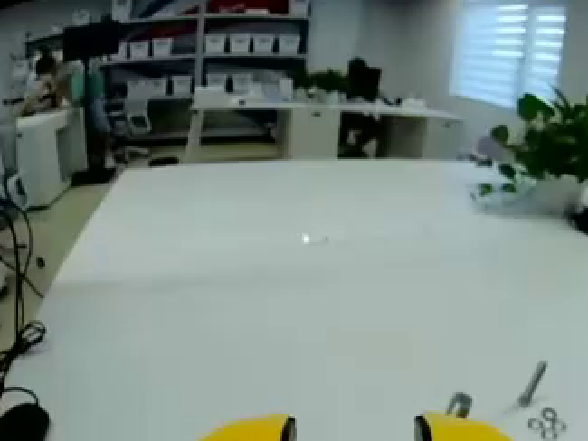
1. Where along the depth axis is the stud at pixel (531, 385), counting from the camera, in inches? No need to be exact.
Maybe 12 inches.
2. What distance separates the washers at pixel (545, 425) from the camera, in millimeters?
Roughly 292 millimeters from the viewpoint.
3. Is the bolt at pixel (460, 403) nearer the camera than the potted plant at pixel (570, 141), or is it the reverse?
Looks like the bolt.
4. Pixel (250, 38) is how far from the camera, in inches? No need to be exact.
Somewhere near 195 inches.
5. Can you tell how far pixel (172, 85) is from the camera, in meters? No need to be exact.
It's about 4.96 meters away.
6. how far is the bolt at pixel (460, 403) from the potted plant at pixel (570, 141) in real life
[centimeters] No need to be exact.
It comes to 83 centimeters.
